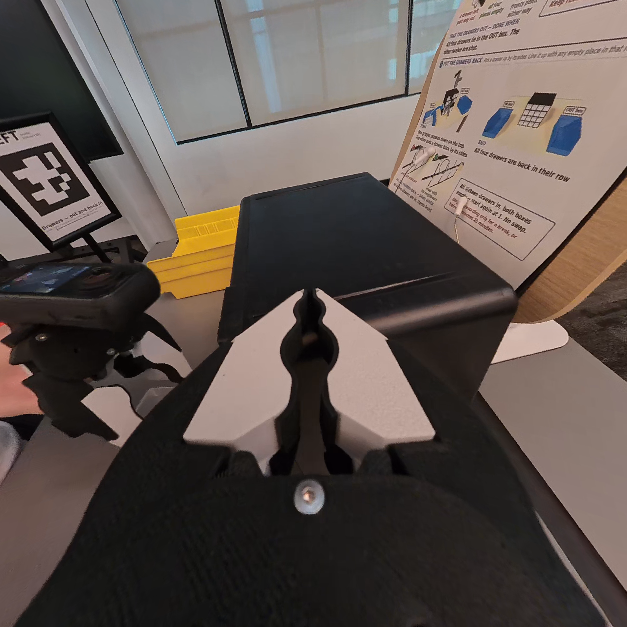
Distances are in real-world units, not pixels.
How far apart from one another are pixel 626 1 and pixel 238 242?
0.989 ft

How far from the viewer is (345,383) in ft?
0.259

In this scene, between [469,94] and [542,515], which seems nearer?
[542,515]

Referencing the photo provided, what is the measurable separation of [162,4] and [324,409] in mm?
3194

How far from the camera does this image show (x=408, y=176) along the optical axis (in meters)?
0.380

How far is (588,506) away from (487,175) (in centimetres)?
31.2

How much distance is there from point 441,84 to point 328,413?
0.432 metres

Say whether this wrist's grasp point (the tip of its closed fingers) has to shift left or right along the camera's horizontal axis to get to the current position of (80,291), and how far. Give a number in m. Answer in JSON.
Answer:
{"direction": "left", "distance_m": 0.130}

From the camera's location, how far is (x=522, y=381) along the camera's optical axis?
0.320 meters

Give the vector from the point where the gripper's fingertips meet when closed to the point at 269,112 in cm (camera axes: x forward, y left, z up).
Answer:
(230.9, 40.6, 187.1)

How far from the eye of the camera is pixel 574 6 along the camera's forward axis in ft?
0.629

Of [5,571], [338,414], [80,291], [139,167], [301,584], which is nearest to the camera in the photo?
[301,584]

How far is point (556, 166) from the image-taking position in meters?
0.200

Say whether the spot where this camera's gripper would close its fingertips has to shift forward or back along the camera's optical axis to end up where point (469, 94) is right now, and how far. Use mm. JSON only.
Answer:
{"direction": "forward", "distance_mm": 129}

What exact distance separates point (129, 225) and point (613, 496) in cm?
355.1

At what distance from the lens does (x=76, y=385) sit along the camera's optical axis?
0.190 meters

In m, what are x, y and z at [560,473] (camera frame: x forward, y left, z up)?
(0.249, -0.234, -0.151)

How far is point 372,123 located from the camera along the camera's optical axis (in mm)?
2598

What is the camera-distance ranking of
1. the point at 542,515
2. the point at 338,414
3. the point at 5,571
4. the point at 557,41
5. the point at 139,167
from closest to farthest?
1. the point at 338,414
2. the point at 557,41
3. the point at 542,515
4. the point at 5,571
5. the point at 139,167

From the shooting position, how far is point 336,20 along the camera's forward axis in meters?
2.169

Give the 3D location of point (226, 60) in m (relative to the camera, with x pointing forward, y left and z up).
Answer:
(2.199, 0.727, 2.111)

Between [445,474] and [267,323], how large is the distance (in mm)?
74

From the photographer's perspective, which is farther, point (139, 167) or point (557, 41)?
point (139, 167)

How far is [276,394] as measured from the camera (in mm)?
75

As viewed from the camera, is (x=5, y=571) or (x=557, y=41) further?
(x=5, y=571)

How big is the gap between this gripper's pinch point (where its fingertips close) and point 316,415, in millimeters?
81

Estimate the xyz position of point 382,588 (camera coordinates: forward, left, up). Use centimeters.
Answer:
(4.0, -1.0, -4.2)
